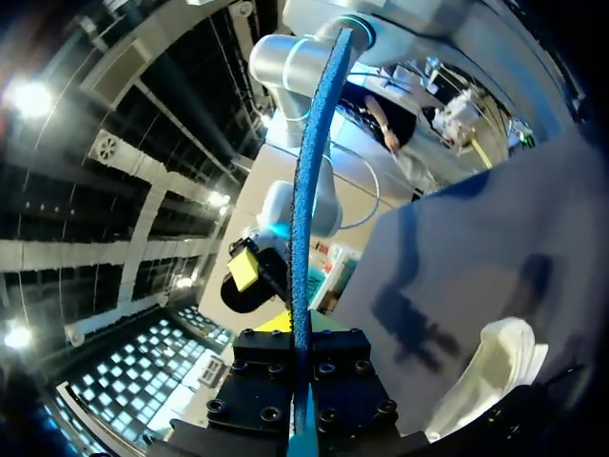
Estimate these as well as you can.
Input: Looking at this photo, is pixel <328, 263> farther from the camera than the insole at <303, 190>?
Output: Yes
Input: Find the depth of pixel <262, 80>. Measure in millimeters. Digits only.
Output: 315
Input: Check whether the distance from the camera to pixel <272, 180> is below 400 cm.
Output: Yes
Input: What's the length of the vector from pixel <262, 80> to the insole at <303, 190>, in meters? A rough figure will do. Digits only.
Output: 0.39
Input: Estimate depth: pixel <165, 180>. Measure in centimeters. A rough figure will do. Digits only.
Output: 483
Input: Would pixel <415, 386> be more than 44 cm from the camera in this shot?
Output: No
